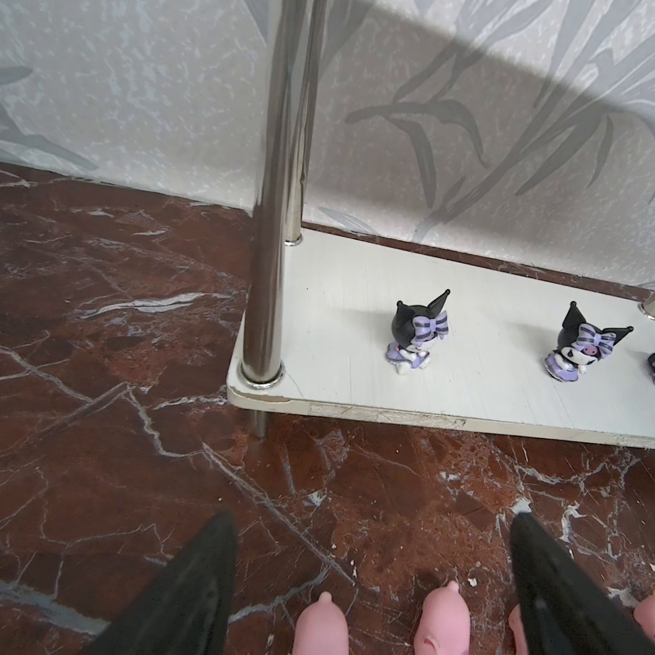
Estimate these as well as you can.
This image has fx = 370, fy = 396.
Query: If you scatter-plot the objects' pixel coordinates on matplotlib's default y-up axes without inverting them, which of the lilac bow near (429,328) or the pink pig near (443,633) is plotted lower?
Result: the lilac bow
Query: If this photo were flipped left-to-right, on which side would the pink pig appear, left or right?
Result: left
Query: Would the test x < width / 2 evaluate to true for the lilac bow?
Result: no
